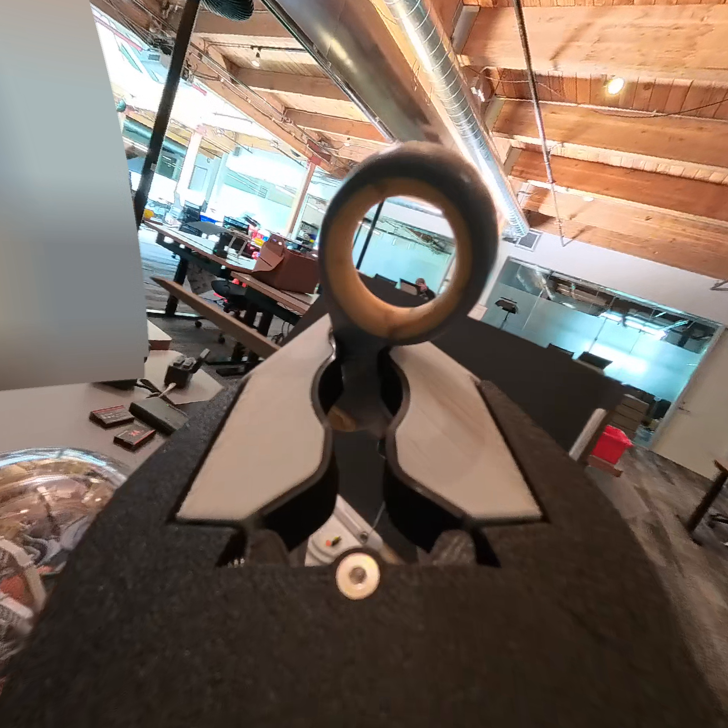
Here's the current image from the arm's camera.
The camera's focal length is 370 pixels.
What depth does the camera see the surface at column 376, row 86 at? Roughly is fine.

319cm

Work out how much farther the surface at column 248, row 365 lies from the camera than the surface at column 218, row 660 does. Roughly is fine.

284cm

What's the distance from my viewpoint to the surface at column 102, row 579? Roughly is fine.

6cm

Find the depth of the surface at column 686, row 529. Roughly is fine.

337cm

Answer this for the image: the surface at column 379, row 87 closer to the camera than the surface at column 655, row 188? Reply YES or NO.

YES

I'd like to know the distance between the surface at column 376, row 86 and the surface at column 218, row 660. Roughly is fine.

407cm

